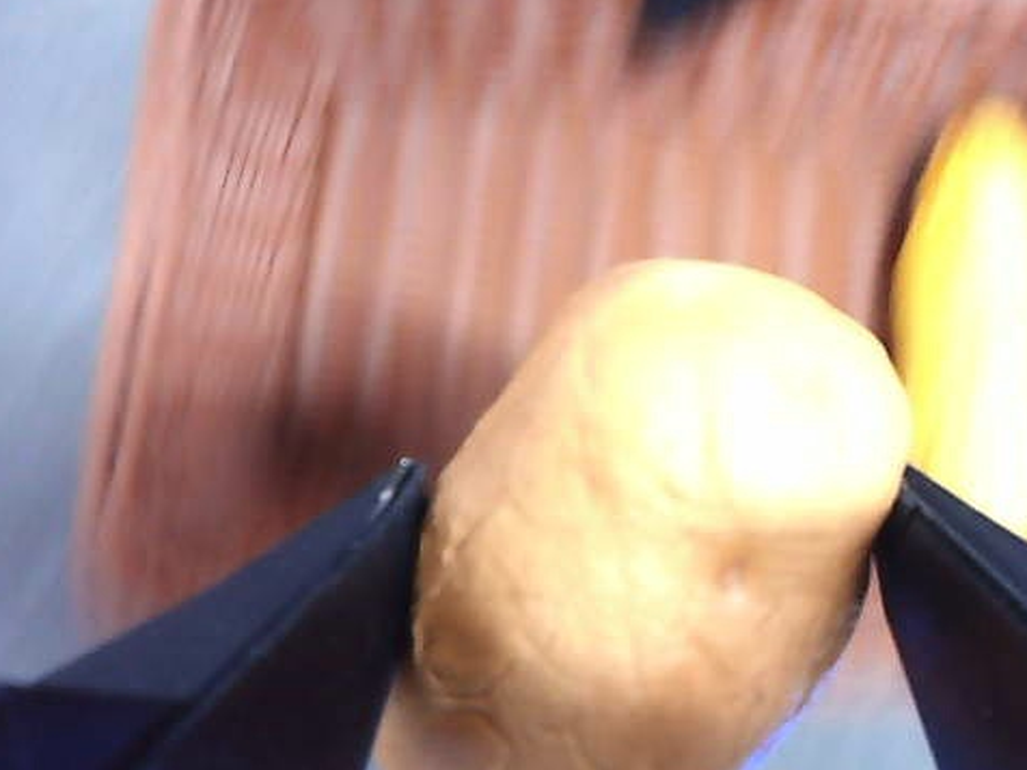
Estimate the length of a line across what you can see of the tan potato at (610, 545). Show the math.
Real size ~ 5.2 cm
Edges: (432, 505), (861, 602)
Size in pixels = sqrt((861 - 432)**2 + (602 - 505)**2) = 440 px
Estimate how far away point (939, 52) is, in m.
0.339
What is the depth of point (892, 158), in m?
0.357
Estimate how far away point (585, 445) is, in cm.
10.2
